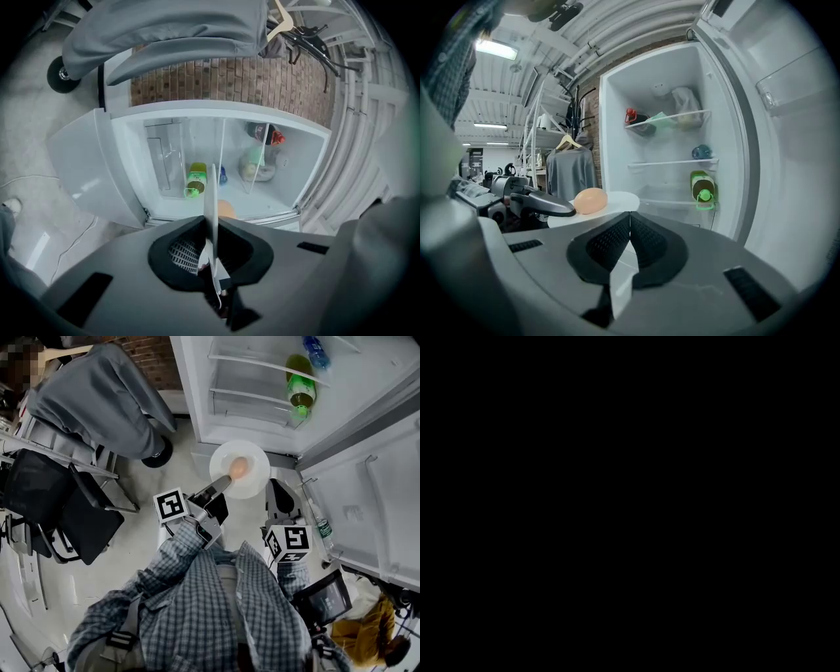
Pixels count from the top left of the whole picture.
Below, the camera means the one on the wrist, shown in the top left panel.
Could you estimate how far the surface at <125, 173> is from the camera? Approx. 11.5 inches
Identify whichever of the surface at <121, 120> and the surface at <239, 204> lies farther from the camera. The surface at <239, 204>
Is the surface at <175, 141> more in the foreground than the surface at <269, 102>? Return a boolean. True
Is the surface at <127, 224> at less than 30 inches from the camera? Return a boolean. True
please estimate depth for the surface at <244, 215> Approx. 17.6 inches
